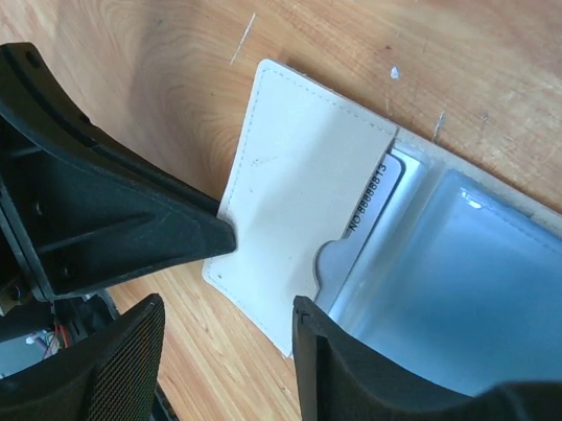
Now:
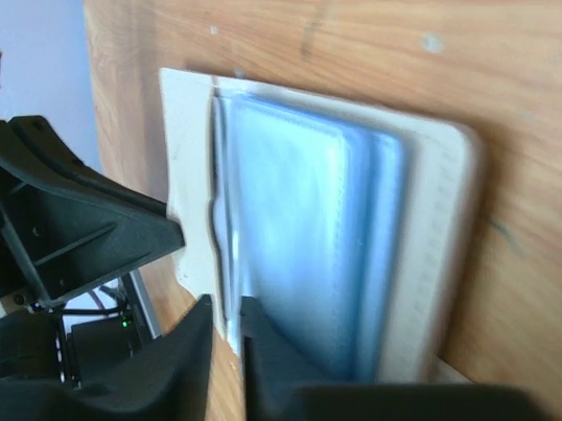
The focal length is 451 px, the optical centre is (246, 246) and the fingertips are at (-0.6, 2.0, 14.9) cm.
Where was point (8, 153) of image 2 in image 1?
[17, 103]
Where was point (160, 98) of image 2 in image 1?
[202, 66]
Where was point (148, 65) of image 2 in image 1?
[179, 11]
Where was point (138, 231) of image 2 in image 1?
[183, 228]
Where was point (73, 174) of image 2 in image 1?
[92, 141]
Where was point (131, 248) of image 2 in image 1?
[167, 244]
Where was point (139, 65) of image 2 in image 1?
[151, 1]
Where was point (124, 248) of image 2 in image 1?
[158, 243]
